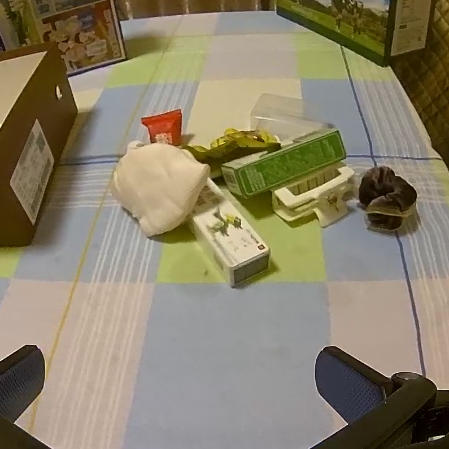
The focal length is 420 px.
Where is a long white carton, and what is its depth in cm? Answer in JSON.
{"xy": [231, 247], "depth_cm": 34.7}
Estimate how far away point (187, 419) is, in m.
0.283
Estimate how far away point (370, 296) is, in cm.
32.5
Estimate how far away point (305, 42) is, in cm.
62.6
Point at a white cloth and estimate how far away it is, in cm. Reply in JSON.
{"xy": [161, 188], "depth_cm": 37.1}
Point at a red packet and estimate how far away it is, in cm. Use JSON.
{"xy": [162, 129], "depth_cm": 46.4}
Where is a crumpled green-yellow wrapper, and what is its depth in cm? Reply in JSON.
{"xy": [234, 143], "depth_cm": 41.6}
